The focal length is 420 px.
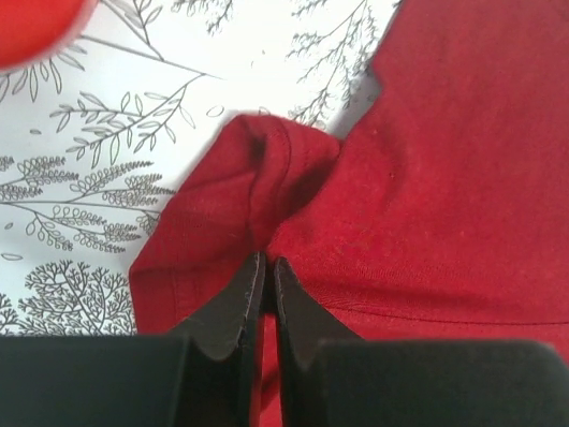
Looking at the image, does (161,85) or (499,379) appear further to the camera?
(161,85)

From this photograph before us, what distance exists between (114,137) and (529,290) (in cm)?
18.9

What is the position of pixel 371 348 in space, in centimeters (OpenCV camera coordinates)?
(0.7, 1.1, 3.4)

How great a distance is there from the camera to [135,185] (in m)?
0.148

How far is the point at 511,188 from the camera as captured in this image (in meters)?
0.182

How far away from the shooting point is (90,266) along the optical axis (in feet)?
0.506

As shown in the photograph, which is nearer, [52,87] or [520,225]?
[52,87]

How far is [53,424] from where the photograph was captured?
29mm

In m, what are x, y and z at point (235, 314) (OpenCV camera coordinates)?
(-0.010, 0.022, 0.090)

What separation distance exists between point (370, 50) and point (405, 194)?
0.182 feet

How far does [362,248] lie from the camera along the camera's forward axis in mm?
165

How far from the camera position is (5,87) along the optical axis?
0.126 metres

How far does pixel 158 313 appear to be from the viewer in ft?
0.517

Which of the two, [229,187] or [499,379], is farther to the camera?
[229,187]

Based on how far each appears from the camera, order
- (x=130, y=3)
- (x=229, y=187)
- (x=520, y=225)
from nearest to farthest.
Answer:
(x=130, y=3) < (x=229, y=187) < (x=520, y=225)

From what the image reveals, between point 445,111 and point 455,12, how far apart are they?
0.116ft

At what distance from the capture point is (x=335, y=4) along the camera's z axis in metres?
0.145

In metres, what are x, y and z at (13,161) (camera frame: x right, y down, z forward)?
(-0.089, -0.017, 0.134)

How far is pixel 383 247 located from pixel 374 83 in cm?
6.3

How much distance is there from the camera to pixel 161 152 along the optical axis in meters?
0.146

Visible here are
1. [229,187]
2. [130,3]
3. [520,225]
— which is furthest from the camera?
[520,225]

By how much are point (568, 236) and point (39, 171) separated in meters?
0.221

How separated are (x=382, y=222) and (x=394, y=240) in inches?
0.39
